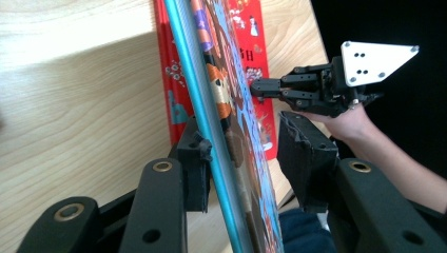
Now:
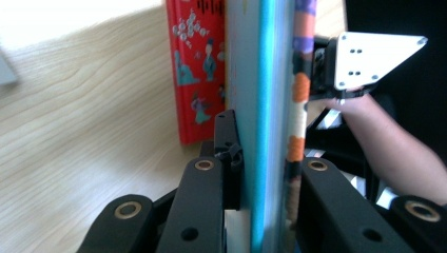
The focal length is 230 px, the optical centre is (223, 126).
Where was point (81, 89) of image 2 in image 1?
[70, 130]
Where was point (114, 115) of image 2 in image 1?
[104, 158]
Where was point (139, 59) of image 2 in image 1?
[132, 99]
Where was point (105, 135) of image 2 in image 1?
[94, 180]
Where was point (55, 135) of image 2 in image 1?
[36, 182]
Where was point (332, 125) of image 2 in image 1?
hidden
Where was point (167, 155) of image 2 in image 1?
hidden
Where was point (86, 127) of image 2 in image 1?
[73, 171]
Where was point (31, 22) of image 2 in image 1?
[23, 66]
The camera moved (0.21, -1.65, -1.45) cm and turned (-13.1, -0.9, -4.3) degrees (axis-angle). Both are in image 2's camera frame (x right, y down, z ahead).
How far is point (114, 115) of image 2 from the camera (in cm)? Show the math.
Same point in image 1: (104, 158)
Lens distortion: small
With the camera's turn undone = (104, 158) rotated by (13.1, 0.9, 4.3) degrees = (109, 96)
Parallax in y = 96 - 115 = -19 px
Pixels from centre = 96 - 126 = -30 px
Depth = (focal length × move down - pixels from centre × move ahead) / parallax = (230 × (-1.65) - (-30) × (-1.45)) / (-19) = (-379.5 - 43.5) / (-19) = -423 / (-19) = 22.3 cm
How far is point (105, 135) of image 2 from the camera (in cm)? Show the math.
Same point in image 1: (94, 180)
Lens distortion: small
With the camera's turn undone = (94, 180) rotated by (13.1, 0.9, 4.3) degrees = (100, 117)
Parallax in y = 117 - 135 = -18 px
Pixels from centre = 117 - 126 = -9 px
Depth = (focal length × move down - pixels from centre × move ahead) / parallax = (230 × (-1.65) - (-9) × (-1.45)) / (-18) = (-379.5 - 13.05) / (-18) = -392.55 / (-18) = 21.8 cm
